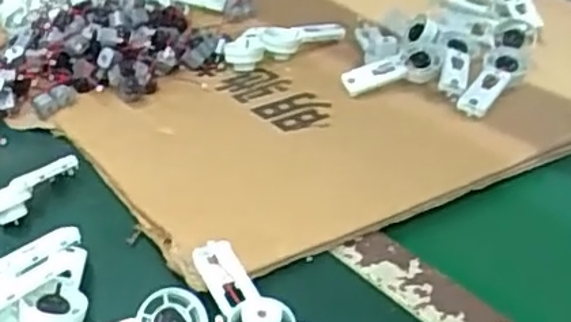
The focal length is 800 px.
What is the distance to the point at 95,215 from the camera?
2.029 ft

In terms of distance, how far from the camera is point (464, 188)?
599 millimetres

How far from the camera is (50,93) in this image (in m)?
0.791

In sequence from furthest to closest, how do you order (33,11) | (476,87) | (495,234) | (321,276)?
(33,11) > (476,87) > (495,234) > (321,276)

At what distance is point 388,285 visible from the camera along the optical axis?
1.668 feet

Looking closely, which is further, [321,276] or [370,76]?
[370,76]

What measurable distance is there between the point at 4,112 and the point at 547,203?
1.719 ft

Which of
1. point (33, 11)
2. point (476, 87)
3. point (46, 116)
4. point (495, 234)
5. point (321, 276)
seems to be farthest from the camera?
point (33, 11)

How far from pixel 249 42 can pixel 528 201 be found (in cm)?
34.0

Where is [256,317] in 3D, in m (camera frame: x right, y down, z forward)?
(-0.017, 0.088, 0.451)

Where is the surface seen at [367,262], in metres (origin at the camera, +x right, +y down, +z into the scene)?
(0.054, 0.068, 0.533)

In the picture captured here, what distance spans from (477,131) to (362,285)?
0.203 m

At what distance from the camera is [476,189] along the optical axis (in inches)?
23.80

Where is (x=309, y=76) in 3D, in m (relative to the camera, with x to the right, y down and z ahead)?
(0.023, -0.082, 0.778)

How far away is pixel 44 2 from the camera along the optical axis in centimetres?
89.3

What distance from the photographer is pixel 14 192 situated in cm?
60.8

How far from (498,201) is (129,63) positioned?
381 millimetres

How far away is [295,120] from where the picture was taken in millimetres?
713

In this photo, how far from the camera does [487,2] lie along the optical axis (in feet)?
2.752

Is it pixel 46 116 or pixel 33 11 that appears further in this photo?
pixel 33 11

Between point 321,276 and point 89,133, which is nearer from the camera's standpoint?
point 321,276

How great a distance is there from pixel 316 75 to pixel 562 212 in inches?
11.17

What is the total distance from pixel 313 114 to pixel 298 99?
3.0 centimetres
